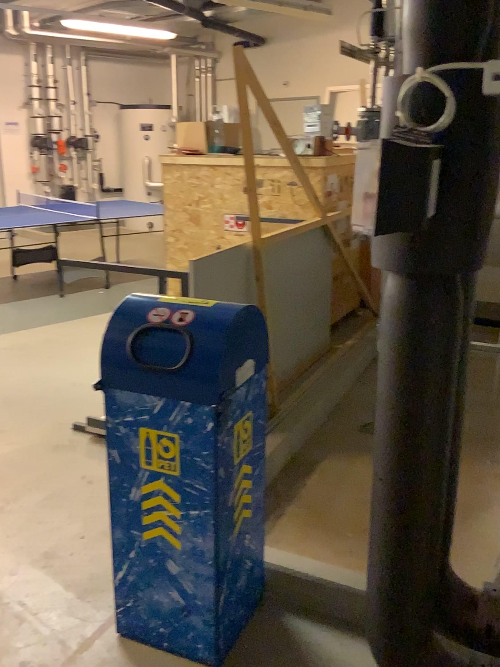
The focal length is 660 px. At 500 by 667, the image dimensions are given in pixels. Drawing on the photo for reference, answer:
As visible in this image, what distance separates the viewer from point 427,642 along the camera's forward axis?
5.19 ft

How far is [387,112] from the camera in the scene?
113 cm

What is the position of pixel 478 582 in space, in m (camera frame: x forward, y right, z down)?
(2.22, 0.75, 0.82)

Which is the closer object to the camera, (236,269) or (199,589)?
(199,589)

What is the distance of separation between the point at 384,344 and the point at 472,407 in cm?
273

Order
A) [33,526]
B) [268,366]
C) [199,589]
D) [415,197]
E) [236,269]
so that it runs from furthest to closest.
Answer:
[268,366] → [236,269] → [33,526] → [199,589] → [415,197]

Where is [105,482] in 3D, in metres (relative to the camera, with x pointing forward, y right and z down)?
(2.93, -0.63, 0.65)

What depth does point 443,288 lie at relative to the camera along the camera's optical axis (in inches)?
49.5

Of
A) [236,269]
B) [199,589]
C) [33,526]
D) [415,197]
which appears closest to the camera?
[415,197]

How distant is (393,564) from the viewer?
4.70 ft

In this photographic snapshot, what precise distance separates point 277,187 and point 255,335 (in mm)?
2627

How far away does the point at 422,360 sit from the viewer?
1295mm

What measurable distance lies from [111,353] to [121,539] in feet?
1.95

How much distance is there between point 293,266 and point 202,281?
977 millimetres

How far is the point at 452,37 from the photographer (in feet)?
3.67

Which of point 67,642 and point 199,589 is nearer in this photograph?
point 199,589

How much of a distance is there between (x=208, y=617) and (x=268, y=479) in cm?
113

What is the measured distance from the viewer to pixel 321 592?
224 centimetres

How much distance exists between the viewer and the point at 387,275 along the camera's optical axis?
4.18 feet

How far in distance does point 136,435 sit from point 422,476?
0.85m

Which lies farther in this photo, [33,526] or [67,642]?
[33,526]

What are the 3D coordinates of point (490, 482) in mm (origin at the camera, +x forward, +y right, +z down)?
(3021, 1081, 668)

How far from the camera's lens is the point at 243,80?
3.30 metres
